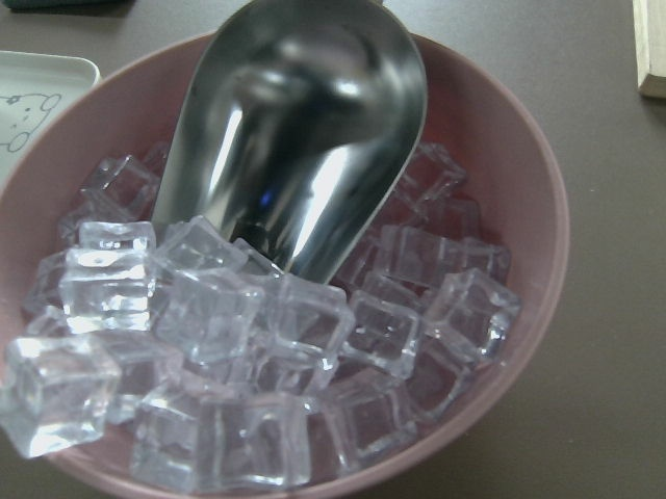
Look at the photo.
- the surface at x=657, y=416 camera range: 213 mm.
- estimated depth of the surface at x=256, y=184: 186 mm.
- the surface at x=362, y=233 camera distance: 189 mm.
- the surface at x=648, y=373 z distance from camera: 223 mm.
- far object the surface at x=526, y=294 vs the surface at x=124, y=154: The surface at x=124, y=154.
